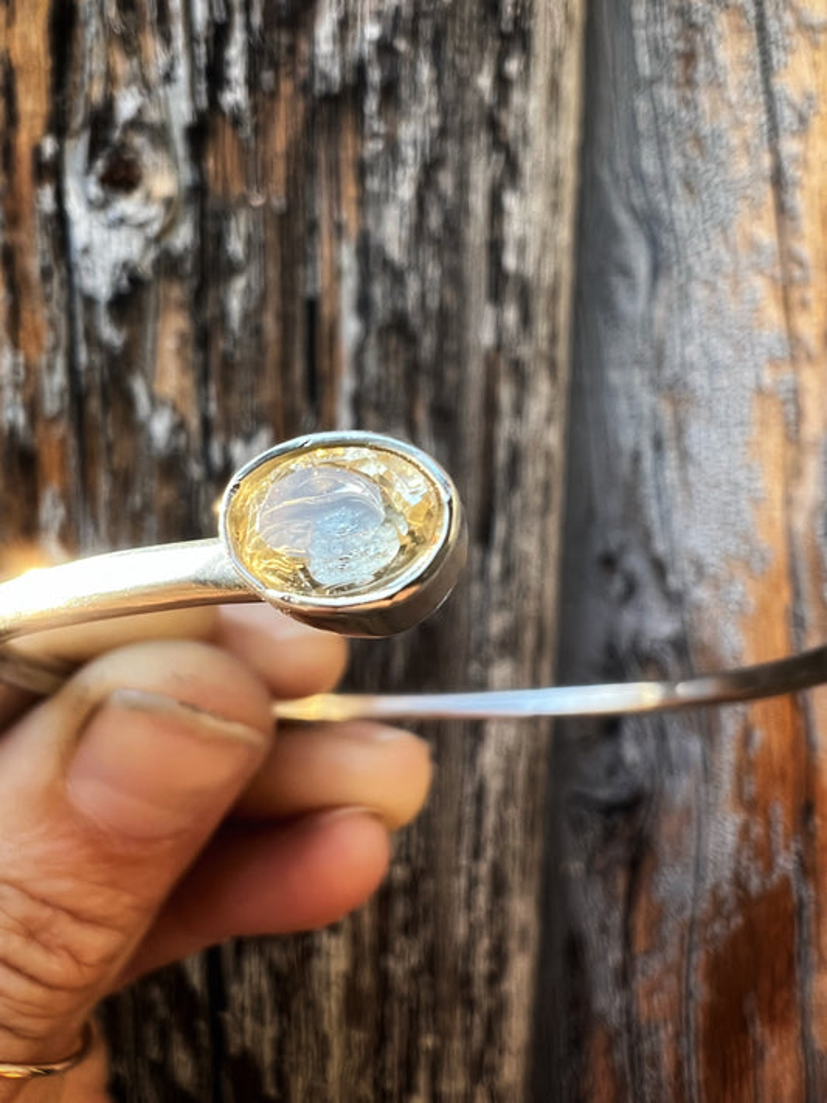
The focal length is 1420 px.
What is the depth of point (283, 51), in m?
0.13
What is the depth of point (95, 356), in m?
0.13
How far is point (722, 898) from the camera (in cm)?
13.8
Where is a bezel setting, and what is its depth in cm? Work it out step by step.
Location: (380, 593)
Endpoints: (225, 490), (455, 580)
Apparent size = sqrt((455 - 225)^2 + (580 - 490)^2) = 247 px
Physical size: about 1.6 cm
Depth = focal length * physical size / apparent size = 1420 * 1.6 / 247 = 9.2 cm
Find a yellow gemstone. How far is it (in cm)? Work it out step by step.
Location: (335, 522)
Endpoints: (227, 529), (444, 512)
Apparent size = sqrt((444 - 227)^2 + (529 - 512)^2) = 218 px
Physical size: about 1.4 cm
Depth = focal length * physical size / apparent size = 1420 * 1.4 / 218 = 9.1 cm
